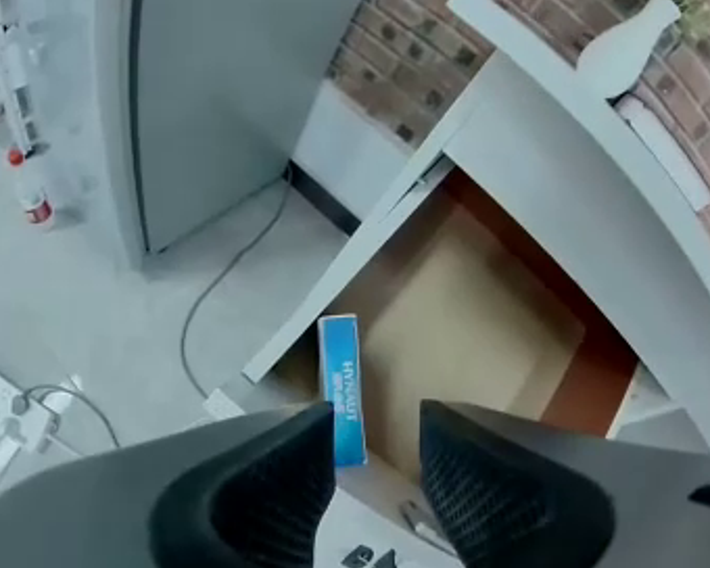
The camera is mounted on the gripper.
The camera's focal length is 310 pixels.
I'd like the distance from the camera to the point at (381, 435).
~0.313 m
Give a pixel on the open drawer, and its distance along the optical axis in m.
(472, 308), 0.349 m
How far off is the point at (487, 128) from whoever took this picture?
~0.169 m
